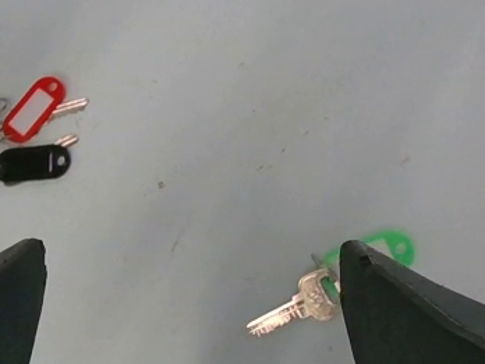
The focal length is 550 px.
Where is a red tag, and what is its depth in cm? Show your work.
Position in the image: (43, 96)
Endpoints: (9, 139), (58, 80)
Apparent size = √((58 - 9)² + (139 - 80)²) = 77 px
Physical size ≈ 4.8 cm
Depth = focal length × physical size / apparent size = 550 × 4.8 / 77 = 34.3 cm
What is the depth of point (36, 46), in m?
0.362
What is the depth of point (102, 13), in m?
0.359
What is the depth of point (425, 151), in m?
0.287
